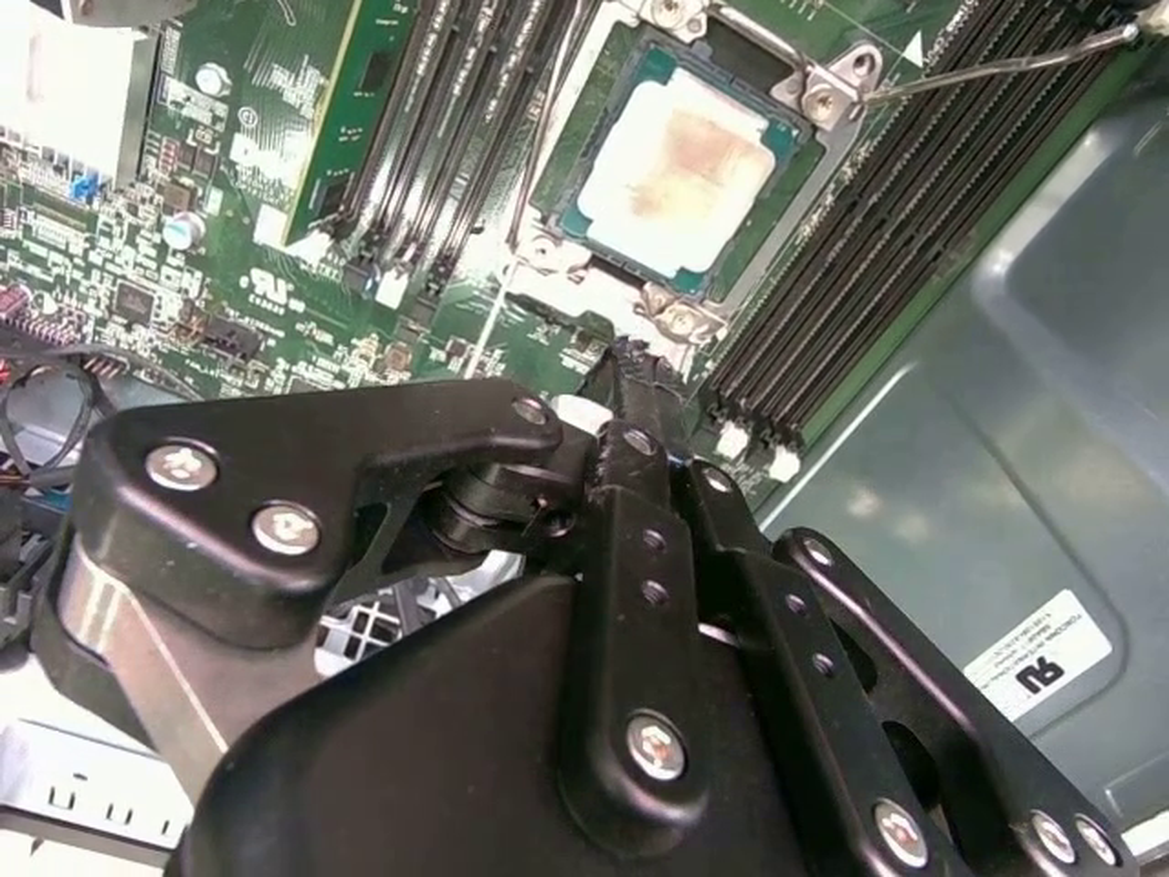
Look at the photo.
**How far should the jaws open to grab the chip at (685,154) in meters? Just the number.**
0.046

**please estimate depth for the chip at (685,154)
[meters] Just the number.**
0.190

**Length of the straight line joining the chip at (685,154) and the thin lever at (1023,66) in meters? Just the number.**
0.085

